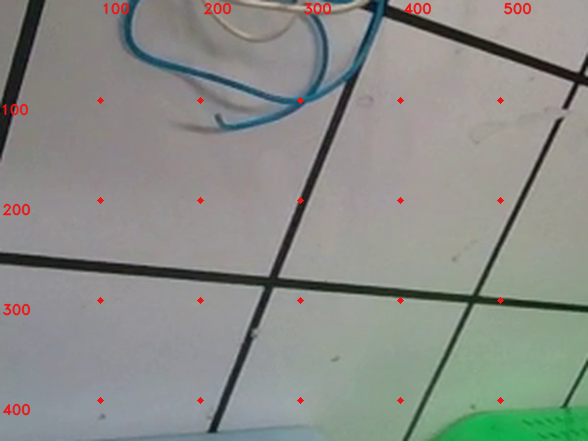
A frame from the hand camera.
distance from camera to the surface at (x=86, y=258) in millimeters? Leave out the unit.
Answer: 245
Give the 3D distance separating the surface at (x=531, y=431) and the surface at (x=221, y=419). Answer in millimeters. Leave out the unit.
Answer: 143
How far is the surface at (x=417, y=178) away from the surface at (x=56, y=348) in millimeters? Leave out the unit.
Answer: 134
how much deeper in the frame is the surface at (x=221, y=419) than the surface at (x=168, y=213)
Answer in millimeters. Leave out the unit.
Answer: 53
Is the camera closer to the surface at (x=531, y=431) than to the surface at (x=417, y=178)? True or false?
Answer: false
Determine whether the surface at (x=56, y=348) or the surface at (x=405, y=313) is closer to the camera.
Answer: surface at (x=56, y=348)
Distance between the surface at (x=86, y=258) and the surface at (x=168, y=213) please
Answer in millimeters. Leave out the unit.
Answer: 27
